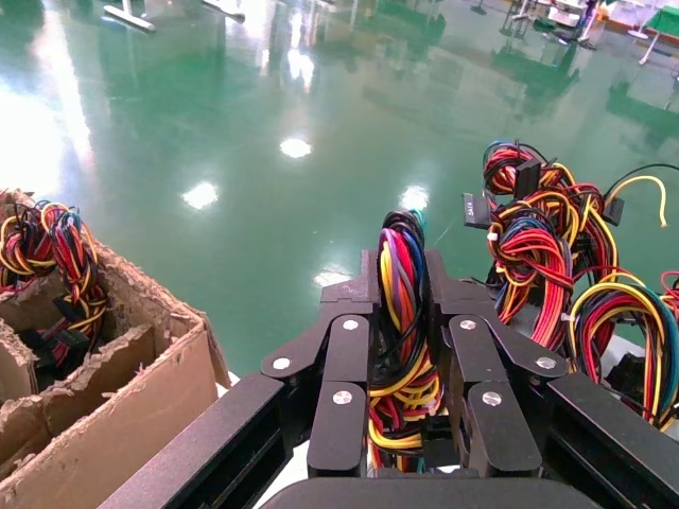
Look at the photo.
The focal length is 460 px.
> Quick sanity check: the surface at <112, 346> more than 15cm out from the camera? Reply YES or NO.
YES
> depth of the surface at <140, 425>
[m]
0.322m
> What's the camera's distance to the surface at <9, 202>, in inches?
17.4in
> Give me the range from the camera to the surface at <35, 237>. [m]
0.378m
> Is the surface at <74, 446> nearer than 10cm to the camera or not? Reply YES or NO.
NO
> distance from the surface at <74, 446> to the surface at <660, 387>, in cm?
32.2cm
